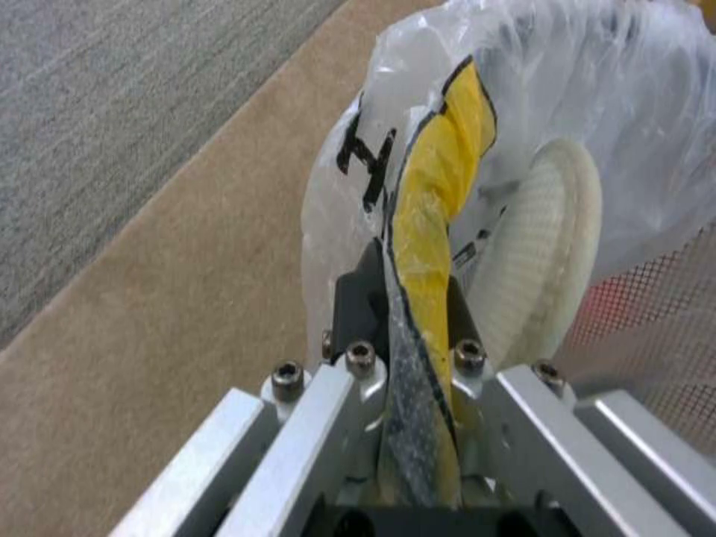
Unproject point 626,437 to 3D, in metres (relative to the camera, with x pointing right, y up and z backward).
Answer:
(0.057, -0.027, -0.076)

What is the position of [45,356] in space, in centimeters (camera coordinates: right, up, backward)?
(-32.5, -6.8, -36.8)

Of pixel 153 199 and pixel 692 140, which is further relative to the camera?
pixel 153 199

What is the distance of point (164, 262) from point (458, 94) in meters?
0.422

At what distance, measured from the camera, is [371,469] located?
97 millimetres

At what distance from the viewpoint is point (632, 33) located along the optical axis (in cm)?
13.5

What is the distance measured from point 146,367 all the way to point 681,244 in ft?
1.461

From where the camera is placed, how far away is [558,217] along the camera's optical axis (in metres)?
0.142

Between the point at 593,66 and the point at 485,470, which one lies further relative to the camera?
the point at 593,66

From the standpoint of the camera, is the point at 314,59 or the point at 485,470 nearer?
the point at 485,470

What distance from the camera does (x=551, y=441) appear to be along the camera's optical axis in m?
0.070

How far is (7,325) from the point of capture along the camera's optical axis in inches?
15.00

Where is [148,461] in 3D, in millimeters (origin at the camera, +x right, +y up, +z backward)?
(-204, -139, -345)

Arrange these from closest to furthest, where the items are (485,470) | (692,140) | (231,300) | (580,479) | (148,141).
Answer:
(580,479) → (485,470) → (692,140) → (231,300) → (148,141)

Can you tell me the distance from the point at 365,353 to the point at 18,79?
68.0cm

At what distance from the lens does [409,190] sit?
9.6cm

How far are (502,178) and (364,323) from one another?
0.080 metres

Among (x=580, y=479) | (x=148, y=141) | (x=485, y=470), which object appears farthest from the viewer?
(x=148, y=141)

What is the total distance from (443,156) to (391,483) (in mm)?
67

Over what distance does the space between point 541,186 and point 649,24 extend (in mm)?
59

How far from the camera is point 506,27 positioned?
0.114 metres

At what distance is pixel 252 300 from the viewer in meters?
0.426

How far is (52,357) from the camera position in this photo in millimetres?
369
